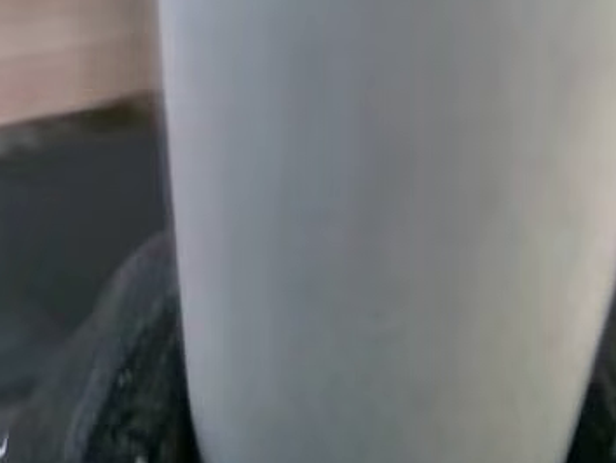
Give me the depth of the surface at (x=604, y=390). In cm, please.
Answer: 6.3 centimeters.
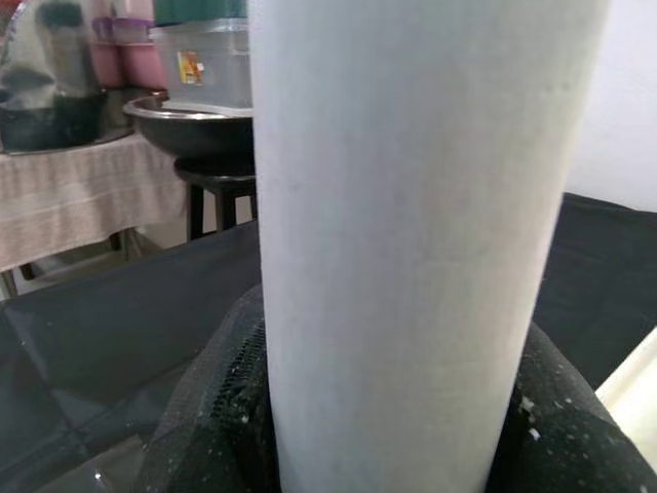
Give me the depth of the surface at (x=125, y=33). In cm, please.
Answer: 83.9 centimeters.
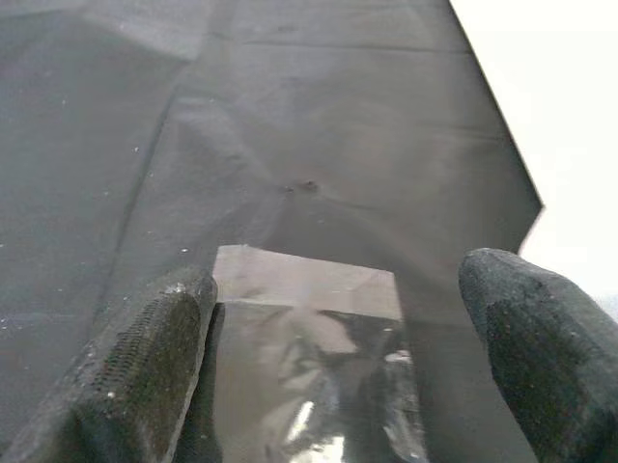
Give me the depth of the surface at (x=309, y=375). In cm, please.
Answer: 9.8 centimeters.
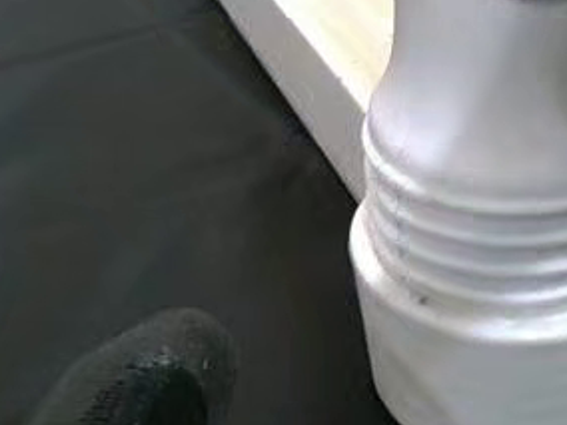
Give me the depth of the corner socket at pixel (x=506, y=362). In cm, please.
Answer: 13.0 centimeters.
